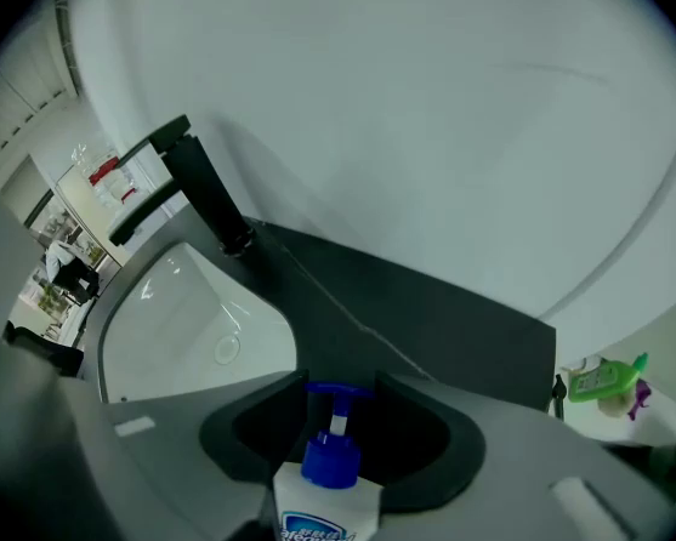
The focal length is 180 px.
Does the spot at pixel (453, 261) lie farther from the camera than the spot at pixel (443, 188)? (yes/no)

Yes

Relative to the camera, is the spot at pixel (437, 215) nearer than the spot at pixel (412, 235)? (yes/no)

Yes

Between the spot at pixel (453, 261) and the spot at pixel (437, 215), how far is it in millimeters?

59

How much is the distance from the spot at pixel (412, 235) to the spot at pixel (443, 188) in millimeters?

66

